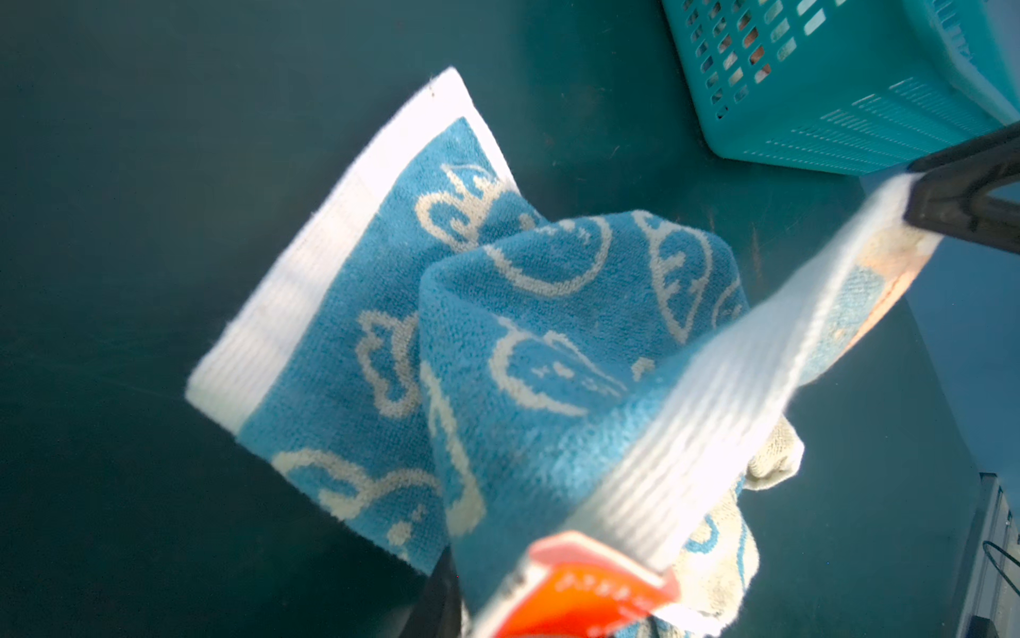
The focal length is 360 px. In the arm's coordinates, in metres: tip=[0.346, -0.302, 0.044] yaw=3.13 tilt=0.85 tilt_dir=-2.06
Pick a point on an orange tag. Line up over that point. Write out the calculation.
Orange tag: pixel (579, 590)
Where the gripper would land: (502, 545)
Gap right in the image ≈ -0.004 m
Gap up in the image ≈ 0.001 m
Image right, in the arm's axes = (cos(yaw), sin(yaw)) = (cos(3.13), sin(3.13)) = (-1.000, 0.012)
Image up, in the arm's axes = (-sin(yaw), cos(yaw)) = (-0.012, -1.000)
Move = gap right * image right + gap up * image up = -0.004 * (-1.000, 0.012) + 0.001 * (-0.012, -1.000) = (0.004, -0.001) m
Target = tip + move = (0.346, -0.302) + (0.004, -0.001) = (0.350, -0.303) m
Distance to move = sqrt(0.004^2 + (-0.001)^2) = 0.004 m
Lined up to begin with (within 0.02 m)? 0.004 < 0.02, so yes
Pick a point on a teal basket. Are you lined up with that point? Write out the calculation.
Teal basket: pixel (848, 87)
Where the gripper would land: (502, 545)
Gap right in the image ≈ 0.162 m
Gap up in the image ≈ 0.177 m
Image right, in the arm's axes = (cos(yaw), sin(yaw)) = (cos(3.13), sin(3.13)) = (-1.000, 0.012)
Image up, in the arm's axes = (-sin(yaw), cos(yaw)) = (-0.012, -1.000)
Move = gap right * image right + gap up * image up = 0.162 * (-1.000, 0.012) + 0.177 * (-0.012, -1.000) = (-0.164, -0.175) m
Target = tip + move = (0.346, -0.302) + (-0.164, -0.175) = (0.182, -0.477) m
Distance to move = sqrt((-0.164)^2 + (-0.175)^2) = 0.240 m
Lined up (within 0.02 m)? 0.240 >= 0.02, so no
